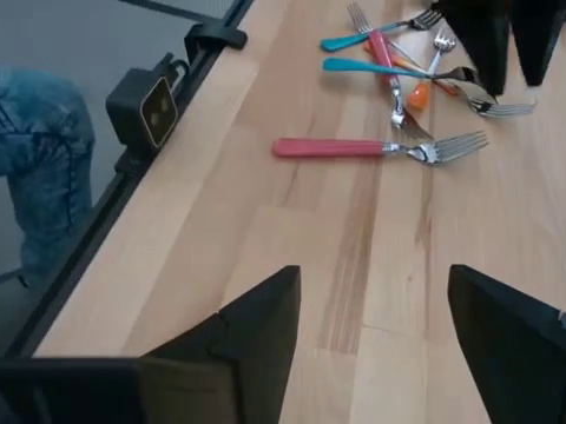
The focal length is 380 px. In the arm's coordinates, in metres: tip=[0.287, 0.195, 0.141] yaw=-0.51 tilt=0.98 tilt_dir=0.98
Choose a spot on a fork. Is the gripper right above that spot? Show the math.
Fork: pixel (433, 153)
Spot straight below the gripper: (326, 384)
Offset right in the image ~ 0.097 m
Offset up in the image ~ 0.206 m
Image right, in the arm's axes = (cos(yaw), sin(yaw)) = (cos(-0.51), sin(-0.51)) = (0.873, -0.488)
Image up, in the arm's axes = (-sin(yaw), cos(yaw)) = (0.488, 0.873)
Move = offset right * image right + offset up * image up = 0.097 * (0.873, -0.488) + 0.206 * (0.488, 0.873) = (0.185, 0.133) m
Target = tip + move = (0.287, 0.195) + (0.185, 0.133) = (0.472, 0.328) m
Length of the move = sqrt(0.185**2 + 0.133**2) = 0.228 m
Lined up (within 0.02 m)? 0.228 >= 0.02, so no
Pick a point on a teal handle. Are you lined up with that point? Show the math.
Teal handle: pixel (336, 64)
Spot straight below the gripper: (326, 384)
Offset right in the image ~ 0.002 m
Offset up in the image ~ 0.305 m
Image right, in the arm's axes = (cos(yaw), sin(yaw)) = (cos(-0.51), sin(-0.51)) = (0.873, -0.488)
Image up, in the arm's axes = (-sin(yaw), cos(yaw)) = (0.488, 0.873)
Move = offset right * image right + offset up * image up = 0.002 * (0.873, -0.488) + 0.305 * (0.488, 0.873) = (0.151, 0.265) m
Target = tip + move = (0.287, 0.195) + (0.151, 0.265) = (0.438, 0.460) m
Length of the move = sqrt(0.151**2 + 0.265**2) = 0.305 m
Lined up (within 0.02 m)? 0.305 >= 0.02, so no
